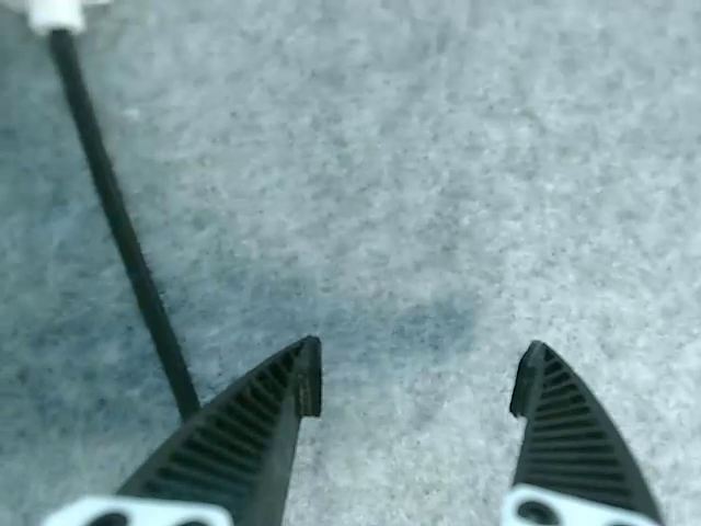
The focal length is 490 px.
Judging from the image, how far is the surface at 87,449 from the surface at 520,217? Roughly 14 centimetres.
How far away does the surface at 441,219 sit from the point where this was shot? Roughly 14 centimetres.
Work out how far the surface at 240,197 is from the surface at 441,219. Roughly 6 centimetres.
